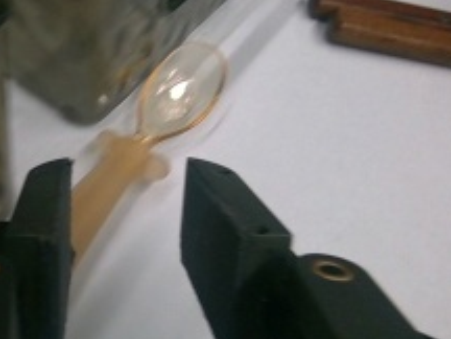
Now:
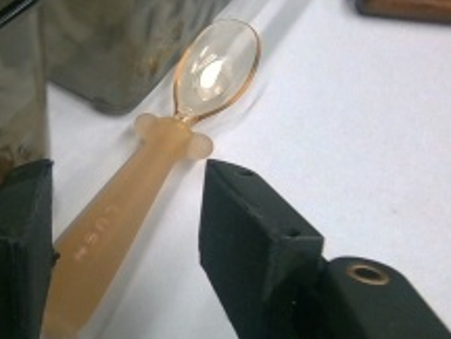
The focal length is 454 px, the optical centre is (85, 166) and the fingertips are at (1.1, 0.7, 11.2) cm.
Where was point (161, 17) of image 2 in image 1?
[133, 34]
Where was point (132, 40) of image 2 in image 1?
[102, 54]
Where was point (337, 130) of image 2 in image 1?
[294, 155]
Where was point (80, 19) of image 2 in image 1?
[50, 28]
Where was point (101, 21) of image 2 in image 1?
[71, 33]
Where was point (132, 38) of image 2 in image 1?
[102, 52]
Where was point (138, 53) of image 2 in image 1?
[108, 67]
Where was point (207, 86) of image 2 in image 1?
[171, 108]
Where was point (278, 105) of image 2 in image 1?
[240, 127]
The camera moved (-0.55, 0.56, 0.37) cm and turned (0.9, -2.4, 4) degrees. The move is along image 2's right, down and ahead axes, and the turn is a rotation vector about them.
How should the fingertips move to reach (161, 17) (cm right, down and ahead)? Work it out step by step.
Same point in image 1: (133, 34)
Lens distortion: small
Without the rotation = (133, 34) rotated by (-0.9, 2.4, -4) degrees = (143, 37)
Parallax in y = 37 - 17 = 20 px
Pixels from centre = 37 - 166 = -129 px
Depth = (focal length * move down - pixels from centre * move ahead) / parallax = (454 * 0.56 - (-129) * 0.37) / 20 = (254.24 - (-47.73)) / 20 = 301.97 / 20 = 15.1 cm
Right of the camera = (x - centre x) * depth / focal length = (161 - 85) * 15.1 / 454 = 2.5 cm
Down from the camera = (y - centre y) * depth / focal length = (17 - 166) * 15.1 / 454 = -5.0 cm
Offset = (right, down, depth) - fingertips = (2.5, -5.0, 15.1) - (1.1, 0.7, 11.2) = (1.4, -5.7, 3.9) cm
Is that point where the fingertips would close? no
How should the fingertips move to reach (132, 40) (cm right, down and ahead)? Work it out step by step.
Same point in image 1: (102, 54)
Lens distortion: small
Without the rotation = (102, 54) rotated by (-0.9, 2.4, -4) degrees = (113, 60)
Parallax in y = 60 - 40 = 20 px
Pixels from centre = 60 - 166 = -106 px
Depth = (focal length * move down - pixels from centre * move ahead) / parallax = (454 * 0.56 - (-106) * 0.37) / 20 = (254.24 - (-39.22)) / 20 = 293.46 / 20 = 14.7 cm
Right of the camera = (x - centre x) * depth / focal length = (132 - 85) * 14.7 / 454 = 1.5 cm
Down from the camera = (y - centre y) * depth / focal length = (40 - 166) * 14.7 / 454 = -4.1 cm
Offset = (right, down, depth) - fingertips = (1.5, -4.1, 14.7) - (1.1, 0.7, 11.2) = (0.4, -4.8, 3.5) cm
Is that point where the fingertips would close? no
